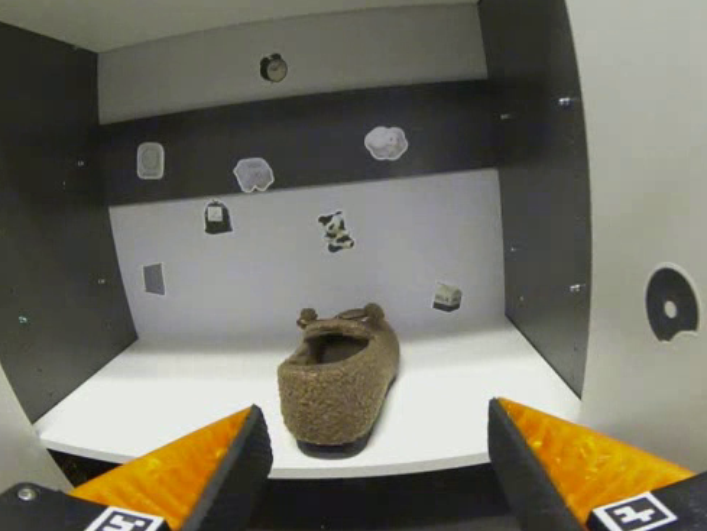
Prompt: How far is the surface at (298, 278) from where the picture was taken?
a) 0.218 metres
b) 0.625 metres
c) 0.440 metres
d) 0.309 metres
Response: b) 0.625 metres

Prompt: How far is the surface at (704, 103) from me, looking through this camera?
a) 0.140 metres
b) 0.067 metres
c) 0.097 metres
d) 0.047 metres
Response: a) 0.140 metres

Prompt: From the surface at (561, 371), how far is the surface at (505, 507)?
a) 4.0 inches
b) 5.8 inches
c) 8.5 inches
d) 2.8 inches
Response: c) 8.5 inches

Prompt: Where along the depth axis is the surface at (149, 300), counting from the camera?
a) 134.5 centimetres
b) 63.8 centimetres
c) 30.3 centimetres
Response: b) 63.8 centimetres

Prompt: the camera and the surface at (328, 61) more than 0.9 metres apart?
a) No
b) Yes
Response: a) No

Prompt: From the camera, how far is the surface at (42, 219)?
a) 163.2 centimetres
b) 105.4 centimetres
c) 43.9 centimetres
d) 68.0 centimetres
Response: c) 43.9 centimetres

